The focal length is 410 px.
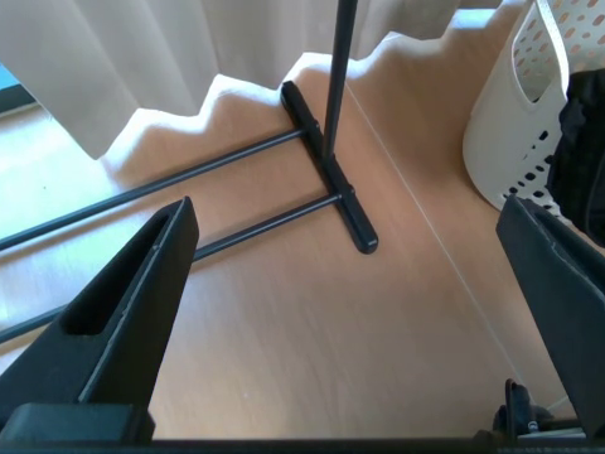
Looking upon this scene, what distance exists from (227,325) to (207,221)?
8.22 inches

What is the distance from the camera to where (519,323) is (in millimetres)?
762

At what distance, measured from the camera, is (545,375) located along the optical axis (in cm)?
72.8

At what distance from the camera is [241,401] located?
71.4cm

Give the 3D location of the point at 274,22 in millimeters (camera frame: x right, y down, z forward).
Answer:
(-52, -380, 770)

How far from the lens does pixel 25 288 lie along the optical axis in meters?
0.79

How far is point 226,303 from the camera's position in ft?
2.55

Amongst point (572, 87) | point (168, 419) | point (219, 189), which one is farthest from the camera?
point (219, 189)

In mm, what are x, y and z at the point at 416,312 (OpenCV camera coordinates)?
(216, 161, 773)

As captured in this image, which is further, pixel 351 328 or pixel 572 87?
pixel 351 328

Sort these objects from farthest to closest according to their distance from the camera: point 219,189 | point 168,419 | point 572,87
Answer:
point 219,189 > point 168,419 > point 572,87

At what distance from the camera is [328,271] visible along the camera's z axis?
80.1 cm

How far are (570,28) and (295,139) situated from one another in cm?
58.0

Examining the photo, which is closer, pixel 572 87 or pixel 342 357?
pixel 572 87

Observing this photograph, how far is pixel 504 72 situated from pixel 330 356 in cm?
55.6

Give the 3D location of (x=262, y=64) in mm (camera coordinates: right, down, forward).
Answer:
(-81, -335, 861)

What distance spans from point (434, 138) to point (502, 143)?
0.735 feet

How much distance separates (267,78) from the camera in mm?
890

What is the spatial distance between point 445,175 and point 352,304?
1.144ft

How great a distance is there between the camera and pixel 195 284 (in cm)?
79.0

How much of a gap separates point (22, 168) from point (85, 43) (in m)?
0.34

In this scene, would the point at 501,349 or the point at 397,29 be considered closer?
the point at 501,349

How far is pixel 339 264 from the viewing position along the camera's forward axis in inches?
31.76
